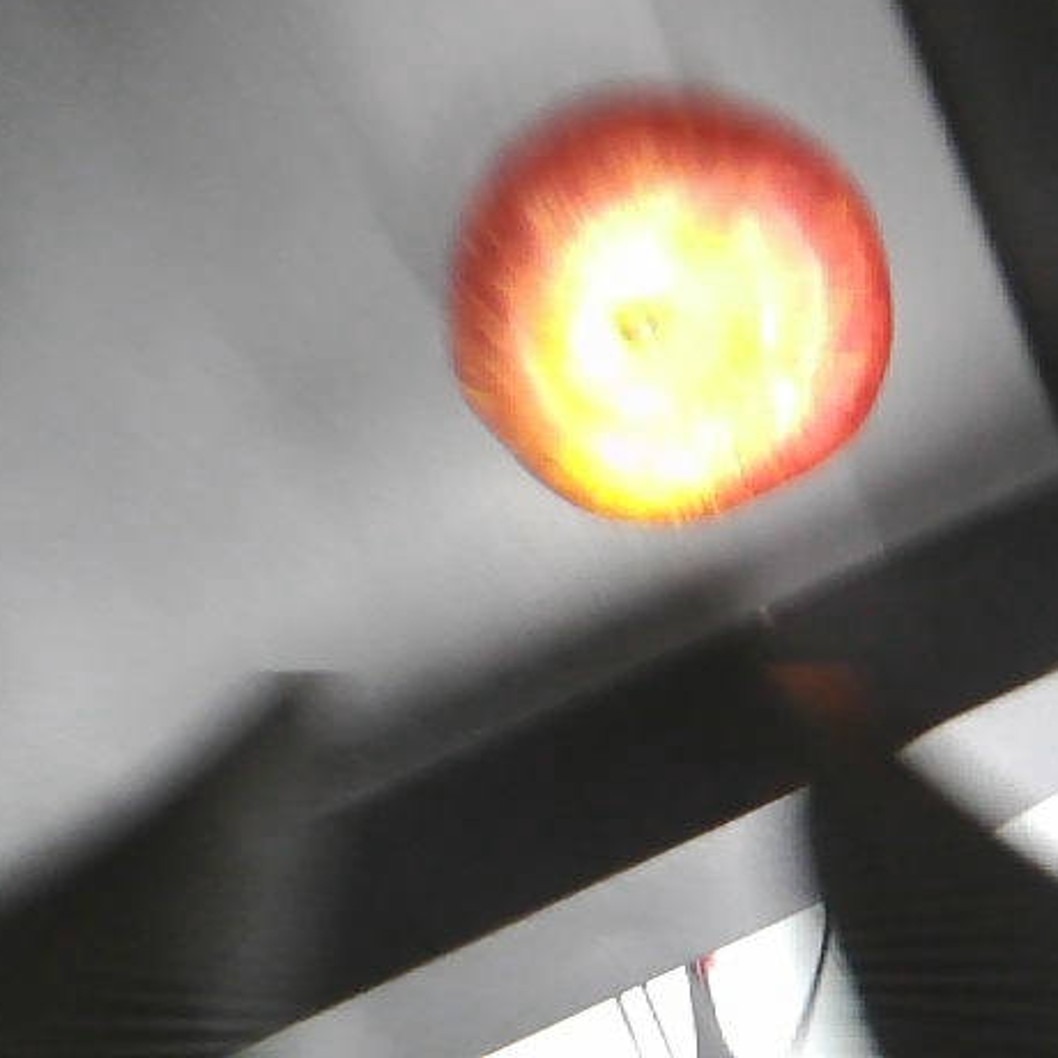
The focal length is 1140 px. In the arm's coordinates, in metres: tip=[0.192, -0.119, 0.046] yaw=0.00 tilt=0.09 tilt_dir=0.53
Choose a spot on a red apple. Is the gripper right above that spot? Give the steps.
Red apple: at (675, 300)
Going straight down, the gripper lands at: (492, 434)
Offset right in the picture ≈ 0.023 m
Offset up in the picture ≈ 0.039 m
Picture right, in the arm's axes = (cos(yaw), sin(yaw)) = (cos(0.00), sin(0.00)) = (1.000, 0.000)
Picture up, in the arm's axes = (-sin(yaw), cos(yaw)) = (0.000, 1.000)
Move = offset right · picture right + offset up · picture up = 0.023 · (1.000, 0.000) + 0.039 · (0.000, 1.000) = (0.023, 0.039) m
Goal = tip + move = (0.192, -0.119) + (0.023, 0.039) = (0.215, -0.080) m
Length of the move = √(0.023² + 0.039²) = 0.045 m
Lined up (within 0.02 m)? 0.045 ≥ 0.02, so no
